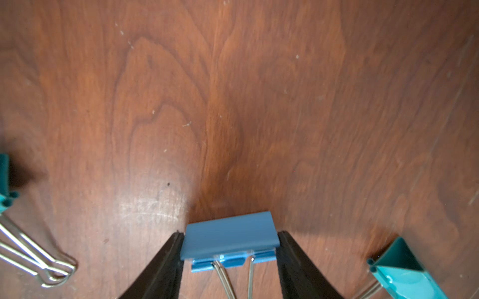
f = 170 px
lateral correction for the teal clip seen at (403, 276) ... Right.
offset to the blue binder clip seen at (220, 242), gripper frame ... Left by 7 millimeters, up by 10 millimeters, back by 7 millimeters.
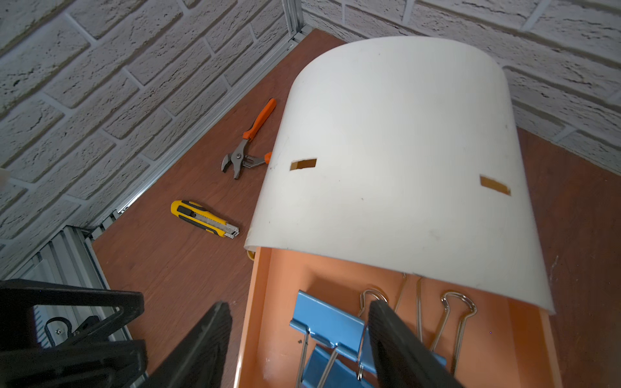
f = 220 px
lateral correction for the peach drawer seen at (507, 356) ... Right.
